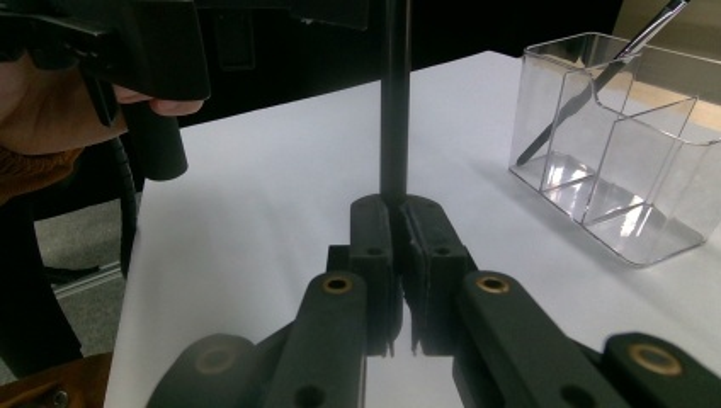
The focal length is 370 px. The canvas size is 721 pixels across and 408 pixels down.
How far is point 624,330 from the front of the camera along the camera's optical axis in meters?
0.191

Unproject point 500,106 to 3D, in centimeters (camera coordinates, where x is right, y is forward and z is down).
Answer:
(15.6, 40.8, -10.8)

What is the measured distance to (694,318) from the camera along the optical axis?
0.190m

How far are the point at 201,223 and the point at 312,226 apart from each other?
0.318 feet

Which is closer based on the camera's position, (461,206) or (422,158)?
(461,206)

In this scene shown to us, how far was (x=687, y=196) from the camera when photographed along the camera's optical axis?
191mm

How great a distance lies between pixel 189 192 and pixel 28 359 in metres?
0.275

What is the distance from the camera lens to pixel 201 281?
254 mm

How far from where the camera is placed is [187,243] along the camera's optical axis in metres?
0.287

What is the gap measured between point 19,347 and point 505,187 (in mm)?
515

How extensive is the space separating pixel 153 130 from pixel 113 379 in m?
0.140

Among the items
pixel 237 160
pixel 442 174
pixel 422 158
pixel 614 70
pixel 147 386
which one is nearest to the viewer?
pixel 147 386

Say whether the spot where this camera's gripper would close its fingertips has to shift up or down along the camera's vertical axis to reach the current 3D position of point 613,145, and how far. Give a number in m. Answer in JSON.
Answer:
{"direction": "up", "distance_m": 0.039}

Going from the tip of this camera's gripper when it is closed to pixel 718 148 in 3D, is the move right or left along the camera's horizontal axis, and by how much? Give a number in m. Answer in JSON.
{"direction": "right", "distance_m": 0.158}

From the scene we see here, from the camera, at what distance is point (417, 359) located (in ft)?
0.627

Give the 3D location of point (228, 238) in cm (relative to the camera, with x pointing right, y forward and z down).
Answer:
(-10.2, 28.6, 2.7)

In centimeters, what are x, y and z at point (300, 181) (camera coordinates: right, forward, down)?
(-5.5, 33.8, -2.1)

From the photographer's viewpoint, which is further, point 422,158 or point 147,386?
point 422,158

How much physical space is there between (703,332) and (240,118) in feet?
1.537

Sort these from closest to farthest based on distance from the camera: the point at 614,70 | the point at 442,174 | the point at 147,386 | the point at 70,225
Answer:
the point at 147,386 < the point at 614,70 < the point at 442,174 < the point at 70,225

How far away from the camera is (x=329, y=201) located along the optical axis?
0.308 m

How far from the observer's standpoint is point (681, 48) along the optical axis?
3.975ft

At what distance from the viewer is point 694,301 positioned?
198mm

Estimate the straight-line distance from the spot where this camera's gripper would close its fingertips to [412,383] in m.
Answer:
0.110

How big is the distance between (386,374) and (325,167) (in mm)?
208

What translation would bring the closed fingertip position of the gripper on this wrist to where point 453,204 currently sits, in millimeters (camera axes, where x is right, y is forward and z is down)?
(63, 173, -6)

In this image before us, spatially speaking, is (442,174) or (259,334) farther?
(442,174)
